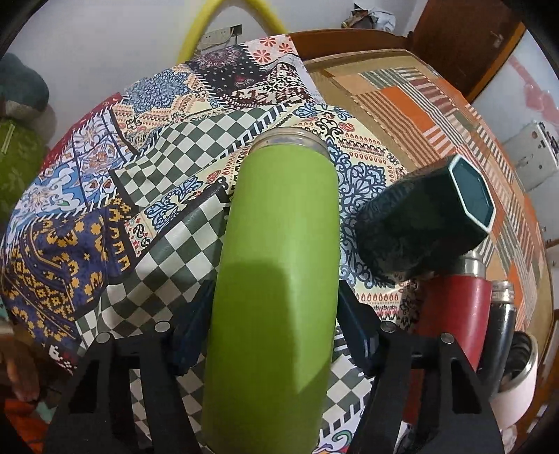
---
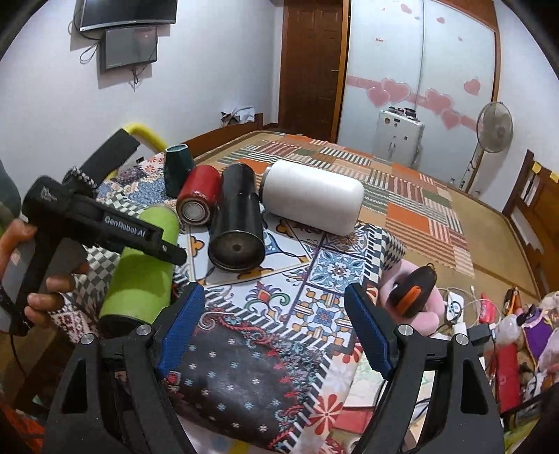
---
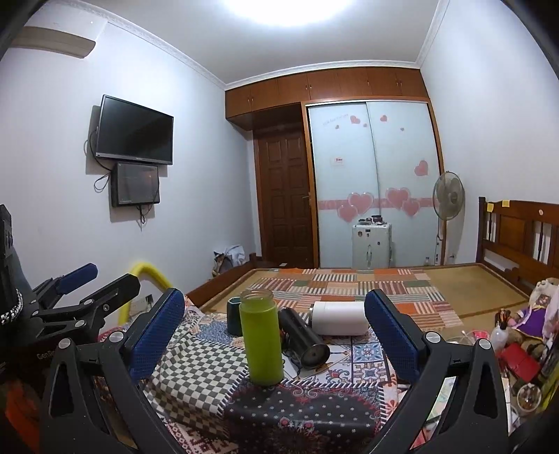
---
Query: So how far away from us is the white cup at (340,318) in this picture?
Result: Estimated at 44.2 cm.
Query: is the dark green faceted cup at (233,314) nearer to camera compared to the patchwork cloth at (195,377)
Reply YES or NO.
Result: NO
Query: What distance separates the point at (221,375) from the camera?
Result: Depth: 34.8 cm.
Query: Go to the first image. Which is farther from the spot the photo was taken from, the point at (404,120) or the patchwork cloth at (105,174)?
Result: Farther: the point at (404,120)
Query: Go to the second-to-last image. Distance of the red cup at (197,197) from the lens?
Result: Close to 28.2 cm.
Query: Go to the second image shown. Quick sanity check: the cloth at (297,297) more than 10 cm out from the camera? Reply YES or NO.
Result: YES
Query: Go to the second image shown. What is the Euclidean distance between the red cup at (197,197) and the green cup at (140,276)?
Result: Roughly 15.9 cm.
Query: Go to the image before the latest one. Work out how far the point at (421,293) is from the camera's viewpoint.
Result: 30.9 cm.
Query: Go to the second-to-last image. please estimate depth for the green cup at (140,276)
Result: About 14.6 cm.
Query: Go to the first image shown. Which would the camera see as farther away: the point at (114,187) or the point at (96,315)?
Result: The point at (114,187) lies farther out.
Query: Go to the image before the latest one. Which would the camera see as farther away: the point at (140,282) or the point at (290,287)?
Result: The point at (290,287), I'd say.
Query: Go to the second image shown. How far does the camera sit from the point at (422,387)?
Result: The point at (422,387) sits about 24.0 cm away.
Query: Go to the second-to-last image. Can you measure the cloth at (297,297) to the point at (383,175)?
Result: Straight line: 96.6 cm.
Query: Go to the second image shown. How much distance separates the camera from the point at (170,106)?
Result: Its depth is about 129.9 cm.
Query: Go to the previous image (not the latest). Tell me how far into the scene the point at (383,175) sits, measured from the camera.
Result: Around 95.8 cm.
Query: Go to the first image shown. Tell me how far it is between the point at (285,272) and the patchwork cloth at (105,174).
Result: Roughly 23.6 cm.
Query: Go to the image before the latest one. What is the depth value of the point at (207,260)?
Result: That's 26.0 cm.
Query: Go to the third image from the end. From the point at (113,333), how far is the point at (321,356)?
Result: Roughly 13.5 cm in a straight line.
